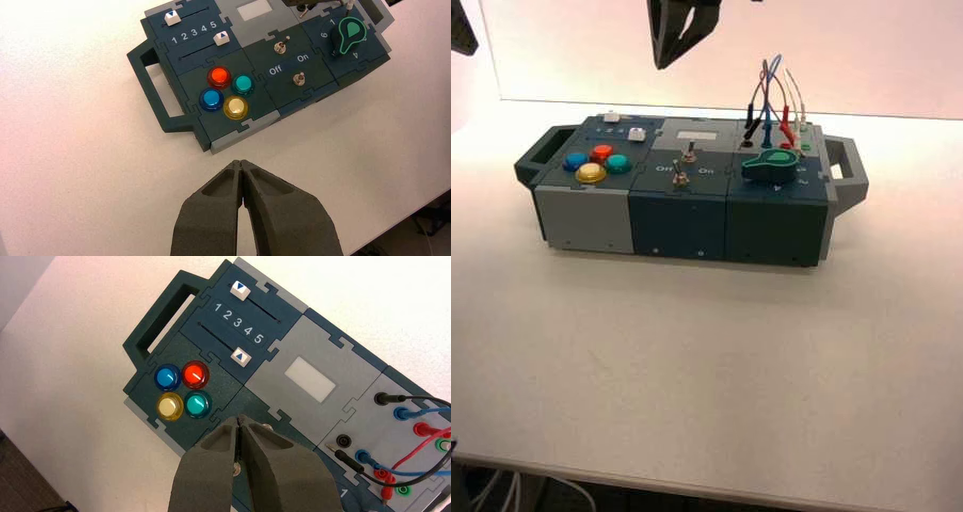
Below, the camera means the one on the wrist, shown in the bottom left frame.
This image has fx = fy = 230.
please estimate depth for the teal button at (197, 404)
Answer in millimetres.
around 251 mm
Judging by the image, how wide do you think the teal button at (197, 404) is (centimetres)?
around 3.0 cm
